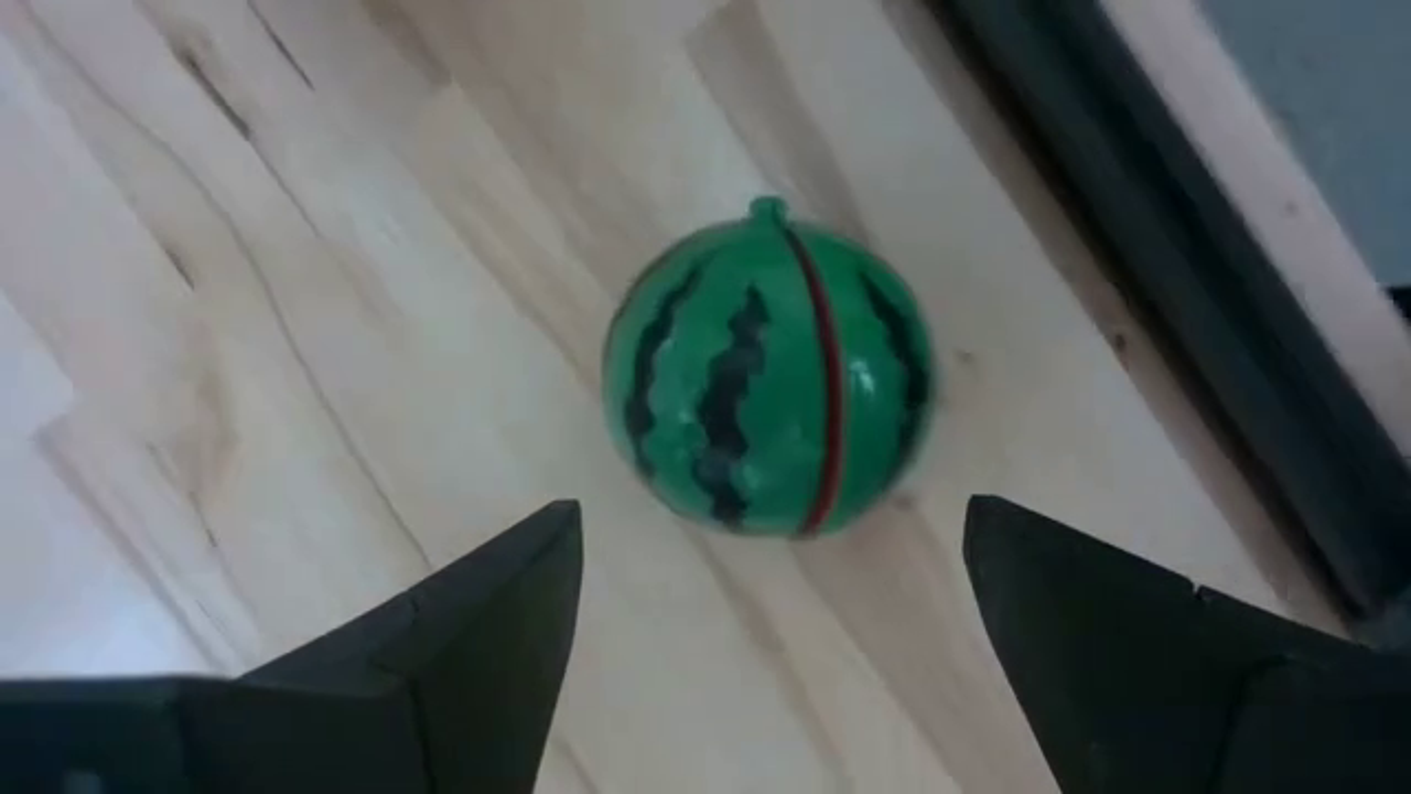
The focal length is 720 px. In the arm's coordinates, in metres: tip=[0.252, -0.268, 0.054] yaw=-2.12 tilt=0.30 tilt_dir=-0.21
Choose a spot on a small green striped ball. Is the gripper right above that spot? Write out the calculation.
Small green striped ball: pixel (768, 369)
Where the gripper would land: (779, 498)
Error right in the picture ~ -0.002 m
Error up in the picture ~ 0.022 m
Picture right, in the arm's axes = (cos(yaw), sin(yaw)) = (cos(-2.12), sin(-2.12)) = (-0.522, -0.853)
Picture up, in the arm's axes = (-sin(yaw), cos(yaw)) = (0.853, -0.522)
Move = error right * picture right + error up * picture up = -0.002 * (-0.522, -0.853) + 0.022 * (0.853, -0.522) = (0.020, -0.010) m
New position = tip + move = (0.252, -0.268) + (0.020, -0.010) = (0.272, -0.278) m
Length of the move = sqrt(0.020**2 + (-0.010)**2) = 0.022 m
Lined up (within 0.02 m)? 0.022 >= 0.02, so no
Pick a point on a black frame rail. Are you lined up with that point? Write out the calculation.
Black frame rail: pixel (1235, 287)
Where the gripper would land: (779, 498)
Error right in the picture ~ 0.093 m
Error up in the picture ~ 0.039 m
Picture right, in the arm's axes = (cos(yaw), sin(yaw)) = (cos(-2.12), sin(-2.12)) = (-0.522, -0.853)
Picture up, in the arm's axes = (-sin(yaw), cos(yaw)) = (0.853, -0.522)
Move = error right * picture right + error up * picture up = 0.093 * (-0.522, -0.853) + 0.039 * (0.853, -0.522) = (-0.015, -0.100) m
New position = tip + move = (0.252, -0.268) + (-0.015, -0.100) = (0.237, -0.368) m
Length of the move = sqrt((-0.015)**2 + (-0.100)**2) = 0.101 m
Lined up (within 0.02 m)? 0.101 >= 0.02, so no
